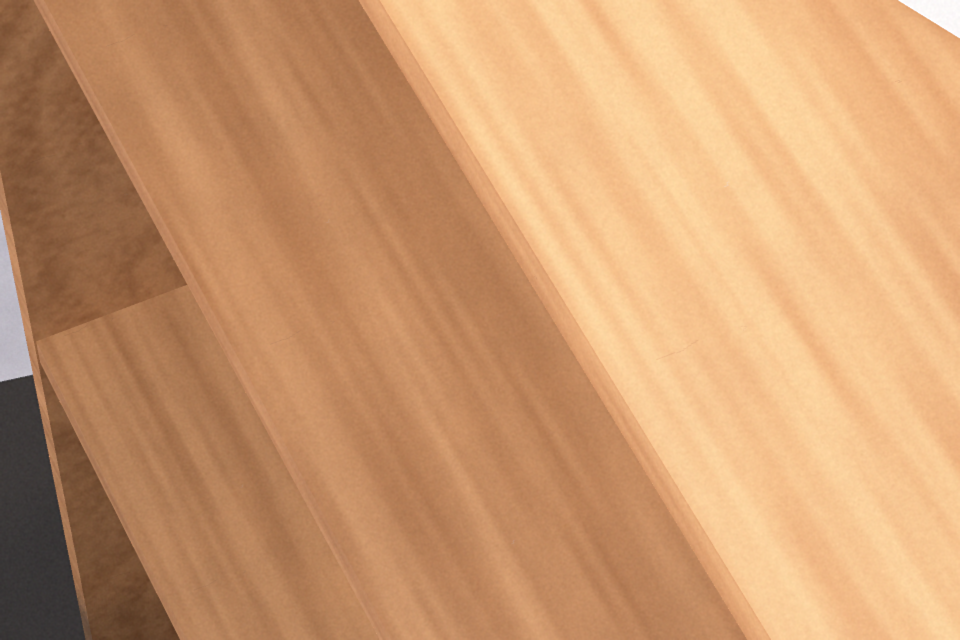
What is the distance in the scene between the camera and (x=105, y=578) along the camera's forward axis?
1.031 metres

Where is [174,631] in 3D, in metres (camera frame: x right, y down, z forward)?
(-0.075, 0.076, 1.059)

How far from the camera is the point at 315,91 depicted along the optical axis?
77.0 cm

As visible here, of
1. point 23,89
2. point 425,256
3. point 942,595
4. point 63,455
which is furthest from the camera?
point 63,455

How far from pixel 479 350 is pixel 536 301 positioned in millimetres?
14

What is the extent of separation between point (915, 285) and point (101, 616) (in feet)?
1.800

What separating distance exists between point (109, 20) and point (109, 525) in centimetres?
25.6

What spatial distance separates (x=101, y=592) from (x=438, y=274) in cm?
31.2

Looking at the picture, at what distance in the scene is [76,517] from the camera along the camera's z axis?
3.309 ft

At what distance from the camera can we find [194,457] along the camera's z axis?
934 mm

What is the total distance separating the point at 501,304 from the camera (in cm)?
73.8

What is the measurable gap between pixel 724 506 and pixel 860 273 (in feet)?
0.126

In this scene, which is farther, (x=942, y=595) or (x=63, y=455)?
(x=63, y=455)

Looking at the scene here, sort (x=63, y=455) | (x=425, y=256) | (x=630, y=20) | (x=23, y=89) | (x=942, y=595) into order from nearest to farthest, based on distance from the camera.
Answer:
(x=942, y=595) → (x=630, y=20) → (x=425, y=256) → (x=23, y=89) → (x=63, y=455)

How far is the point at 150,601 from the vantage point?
1.046m

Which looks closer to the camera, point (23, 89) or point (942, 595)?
point (942, 595)

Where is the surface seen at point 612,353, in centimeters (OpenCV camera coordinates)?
(1.6, 0.4, 51.3)

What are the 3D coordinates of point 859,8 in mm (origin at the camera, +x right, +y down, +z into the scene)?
(48, -39, 546)

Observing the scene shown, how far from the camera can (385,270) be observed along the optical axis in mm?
743

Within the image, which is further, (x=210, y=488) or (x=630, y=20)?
(x=210, y=488)

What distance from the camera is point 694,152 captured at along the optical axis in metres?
0.532

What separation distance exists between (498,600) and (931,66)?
0.186 m

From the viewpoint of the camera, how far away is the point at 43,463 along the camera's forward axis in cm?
115.8
